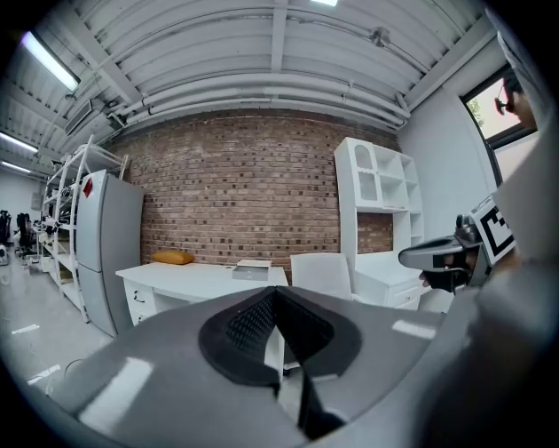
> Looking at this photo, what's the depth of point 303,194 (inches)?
The camera is 51 inches from point 303,194.
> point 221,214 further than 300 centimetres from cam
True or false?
False
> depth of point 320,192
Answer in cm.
About 132 centimetres.
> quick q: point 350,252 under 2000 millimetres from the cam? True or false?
True
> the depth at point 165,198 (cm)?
Close to 116 centimetres.
